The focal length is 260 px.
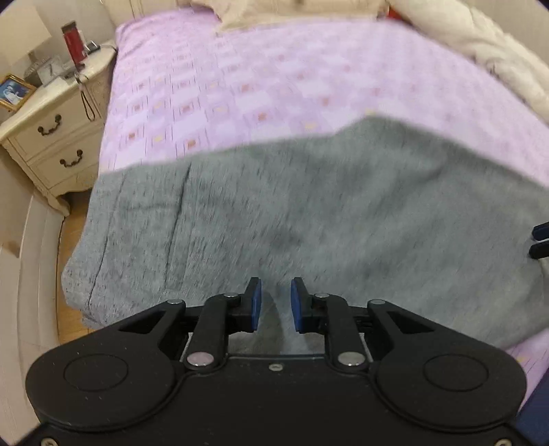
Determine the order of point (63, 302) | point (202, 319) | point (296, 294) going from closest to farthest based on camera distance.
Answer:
point (202, 319)
point (296, 294)
point (63, 302)

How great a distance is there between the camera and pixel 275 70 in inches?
13.92

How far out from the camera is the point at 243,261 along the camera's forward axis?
0.570 ft

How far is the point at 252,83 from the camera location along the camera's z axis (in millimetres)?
330

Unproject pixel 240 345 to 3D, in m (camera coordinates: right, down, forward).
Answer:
(-0.023, 0.069, 0.141)

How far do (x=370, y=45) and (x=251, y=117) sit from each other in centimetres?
38.3

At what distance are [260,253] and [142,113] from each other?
0.293m

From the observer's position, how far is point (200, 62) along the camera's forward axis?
1.289 feet

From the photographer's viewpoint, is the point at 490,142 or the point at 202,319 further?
the point at 490,142

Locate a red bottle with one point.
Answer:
(72, 41)

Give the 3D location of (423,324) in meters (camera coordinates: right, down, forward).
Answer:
(0.051, 0.033, 0.075)

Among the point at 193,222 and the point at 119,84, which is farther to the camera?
the point at 119,84

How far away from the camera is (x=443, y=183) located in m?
0.206

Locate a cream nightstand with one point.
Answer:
(51, 120)

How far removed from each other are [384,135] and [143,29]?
3.170 ft

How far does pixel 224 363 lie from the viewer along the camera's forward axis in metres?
0.060

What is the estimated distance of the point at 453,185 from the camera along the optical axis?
0.205 m

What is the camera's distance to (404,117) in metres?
0.285

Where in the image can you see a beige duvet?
(498, 51)

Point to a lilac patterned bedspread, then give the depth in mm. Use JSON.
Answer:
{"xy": [275, 75], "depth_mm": 343}

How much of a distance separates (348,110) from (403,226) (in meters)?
0.186
